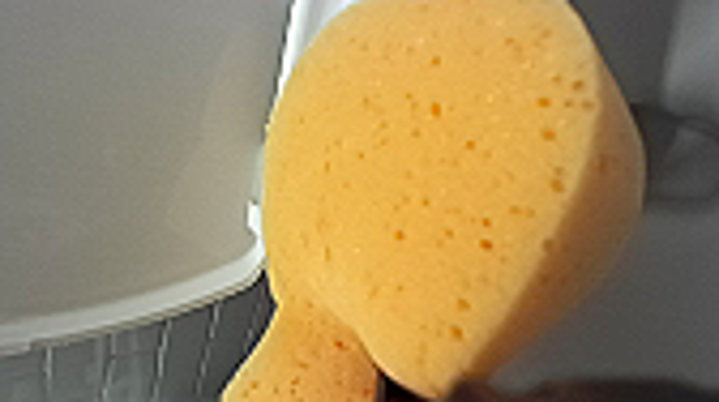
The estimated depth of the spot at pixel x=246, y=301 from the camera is 70.0 centimeters.
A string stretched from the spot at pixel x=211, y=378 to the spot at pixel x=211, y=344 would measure 9.4 centimeters.
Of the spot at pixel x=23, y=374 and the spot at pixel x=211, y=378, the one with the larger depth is the spot at pixel x=211, y=378.
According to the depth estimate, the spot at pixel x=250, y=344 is 75.8 centimeters from the camera.
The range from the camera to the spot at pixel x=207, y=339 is 69.3 centimeters.
